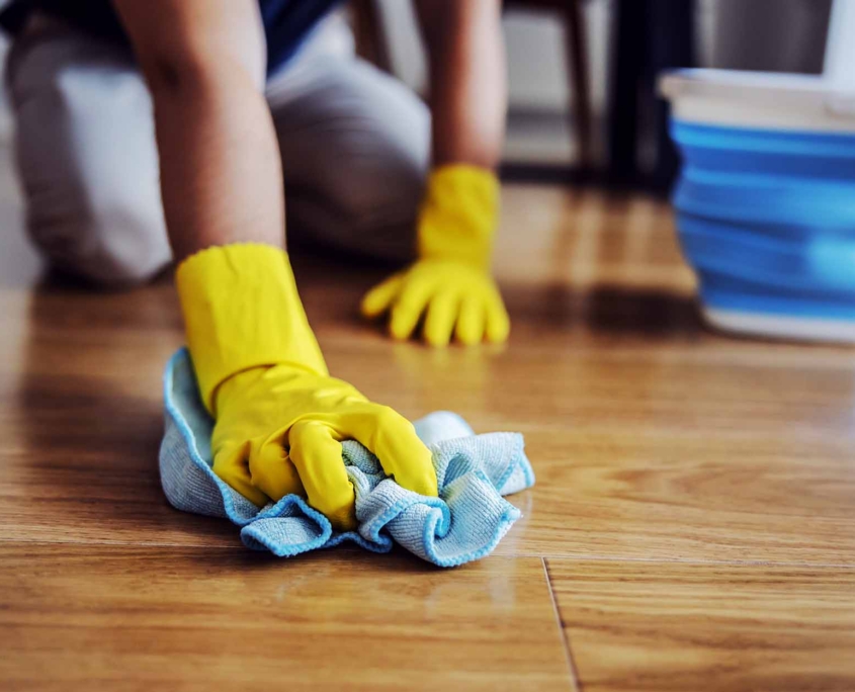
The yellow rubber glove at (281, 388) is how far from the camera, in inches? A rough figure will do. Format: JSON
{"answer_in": 44}

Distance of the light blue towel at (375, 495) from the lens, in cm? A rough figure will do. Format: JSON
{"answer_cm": 99}

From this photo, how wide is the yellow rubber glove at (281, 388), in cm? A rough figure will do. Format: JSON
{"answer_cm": 10}

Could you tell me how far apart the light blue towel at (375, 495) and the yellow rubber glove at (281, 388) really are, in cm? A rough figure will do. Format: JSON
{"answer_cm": 16}

